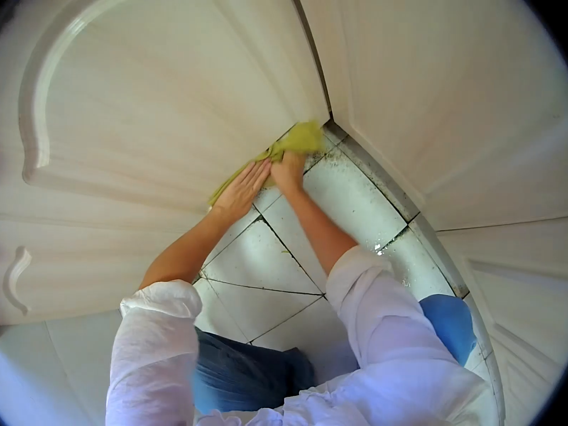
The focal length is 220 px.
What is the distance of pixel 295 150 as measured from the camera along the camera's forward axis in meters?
0.437

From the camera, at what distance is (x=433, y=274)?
18.98 inches

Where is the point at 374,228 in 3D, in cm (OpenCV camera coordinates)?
(24.5, 4.2, 55.5)

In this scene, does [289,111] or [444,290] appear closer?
[289,111]

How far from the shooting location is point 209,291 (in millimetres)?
688

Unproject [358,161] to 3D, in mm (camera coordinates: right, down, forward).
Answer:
(211, -144, 579)

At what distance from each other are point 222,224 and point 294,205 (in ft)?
0.462

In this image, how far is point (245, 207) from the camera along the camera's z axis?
44.6 centimetres

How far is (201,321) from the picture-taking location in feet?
2.256

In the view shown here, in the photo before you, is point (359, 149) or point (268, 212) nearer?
point (359, 149)

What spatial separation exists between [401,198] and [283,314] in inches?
18.60

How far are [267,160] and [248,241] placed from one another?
299 mm

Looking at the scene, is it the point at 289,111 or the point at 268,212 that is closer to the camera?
the point at 289,111

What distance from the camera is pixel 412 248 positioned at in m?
0.510

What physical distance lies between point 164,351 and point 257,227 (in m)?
0.494

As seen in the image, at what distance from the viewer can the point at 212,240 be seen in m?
0.367

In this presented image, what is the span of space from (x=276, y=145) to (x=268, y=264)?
0.357 metres

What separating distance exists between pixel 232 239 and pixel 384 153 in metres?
0.510

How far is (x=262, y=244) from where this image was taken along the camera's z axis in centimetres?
64.5

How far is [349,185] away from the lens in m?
0.585

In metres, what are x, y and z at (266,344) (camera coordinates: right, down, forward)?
(-0.048, 0.416, 0.601)
